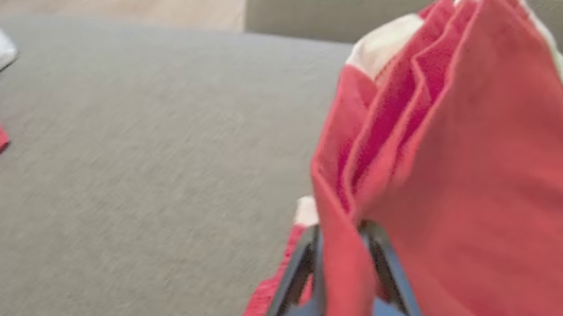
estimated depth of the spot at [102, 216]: 29.5 cm
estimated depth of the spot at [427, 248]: 12.5 cm
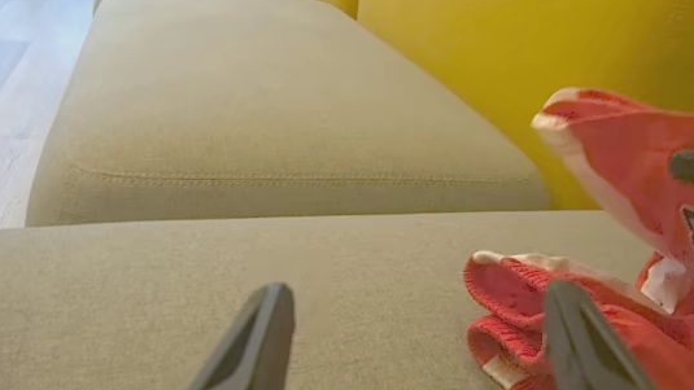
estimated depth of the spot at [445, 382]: 30.6 cm
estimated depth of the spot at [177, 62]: 87.6 cm
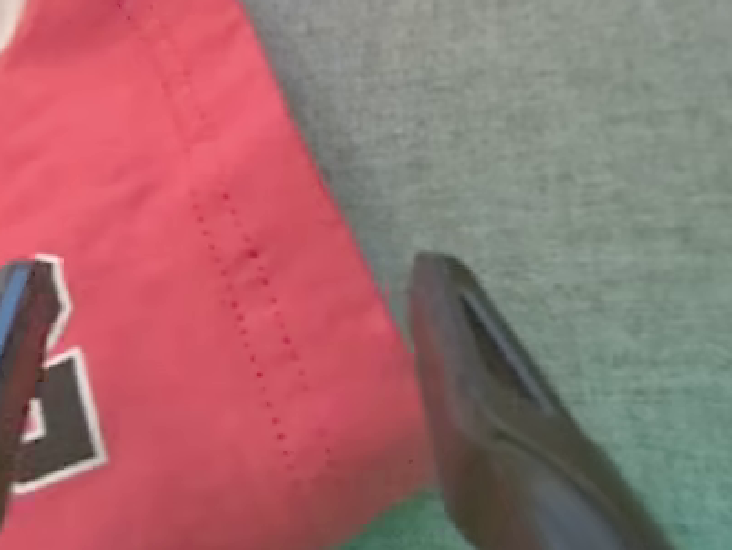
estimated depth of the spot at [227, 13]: 14.0 cm
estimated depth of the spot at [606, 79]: 12.7 cm
